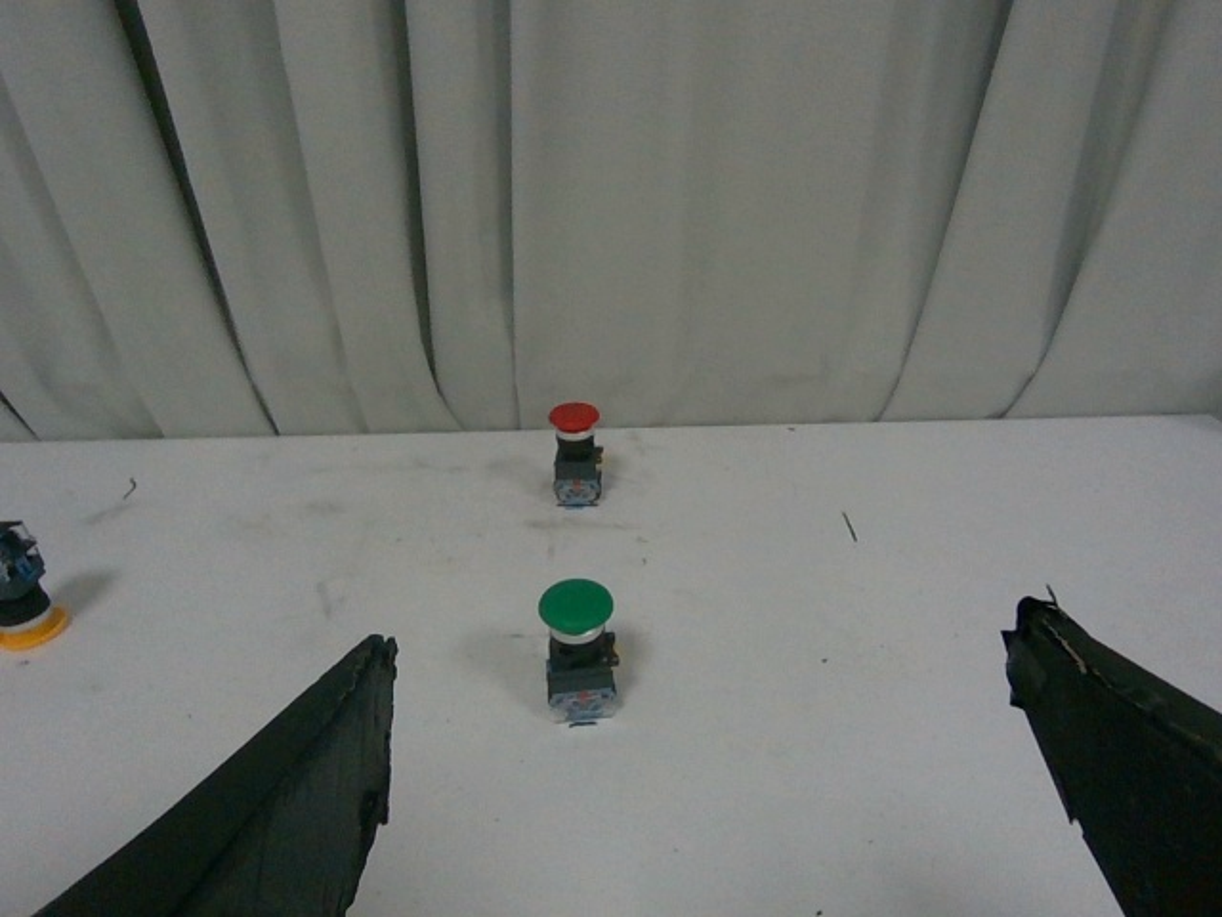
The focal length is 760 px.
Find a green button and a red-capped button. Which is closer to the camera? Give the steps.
Green button: at (575, 606), depth ≈ 38.4 cm
Red-capped button: at (575, 415), depth ≈ 56.9 cm
Comparison: 38.4 < 56.9
Closer: green button
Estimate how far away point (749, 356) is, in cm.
65.6
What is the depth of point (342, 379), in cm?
66.7
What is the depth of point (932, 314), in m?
0.621
